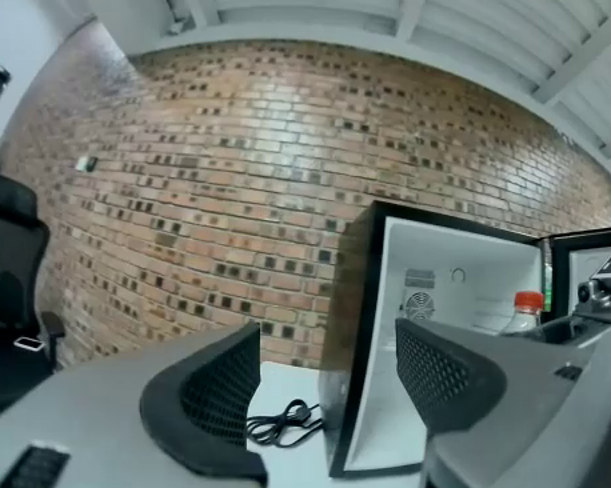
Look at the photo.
Could you figure out which of point <411, 358> and point <299, 232> is farther away? Answer: point <299, 232>
If I'm looking through this camera, how far away is point <418, 115>? A rough figure will do. Answer: 83 centimetres
Let me know the depth of point <400, 344>. A rough figure will do. Answer: 9 centimetres
Which of these two is further from the camera: point <246, 116>, point <423, 367>? Answer: point <246, 116>
